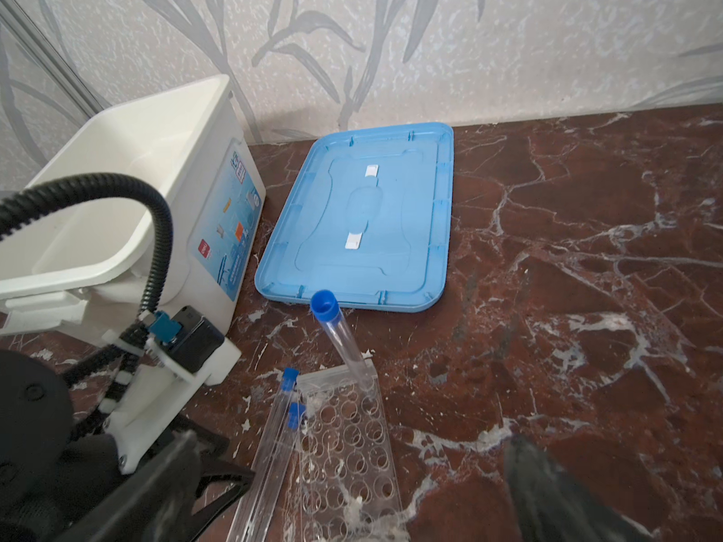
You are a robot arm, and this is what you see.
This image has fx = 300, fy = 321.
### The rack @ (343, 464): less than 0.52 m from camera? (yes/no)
Yes.

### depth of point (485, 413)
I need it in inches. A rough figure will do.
The depth is 11 in.

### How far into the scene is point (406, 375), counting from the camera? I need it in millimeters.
308 mm from the camera.

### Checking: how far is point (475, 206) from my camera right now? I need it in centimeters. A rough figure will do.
42 cm.

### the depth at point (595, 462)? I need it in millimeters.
Approximately 243 mm.

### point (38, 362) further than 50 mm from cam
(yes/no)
Yes.

